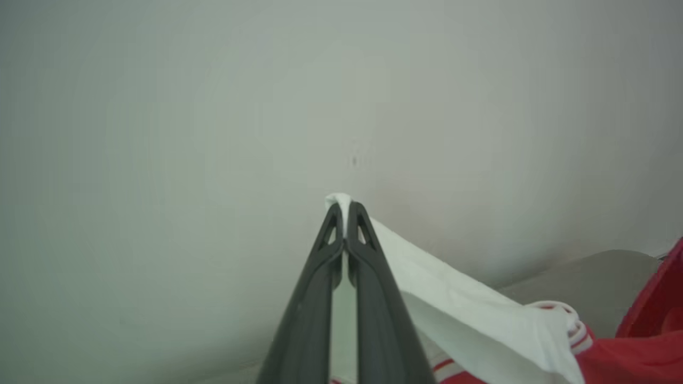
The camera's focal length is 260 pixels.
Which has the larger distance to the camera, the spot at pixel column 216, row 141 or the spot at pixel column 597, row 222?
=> The more distant is the spot at pixel column 597, row 222.
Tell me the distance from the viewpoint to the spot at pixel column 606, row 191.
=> Its depth is about 580 mm.
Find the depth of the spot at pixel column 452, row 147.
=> Roughly 437 mm from the viewpoint.
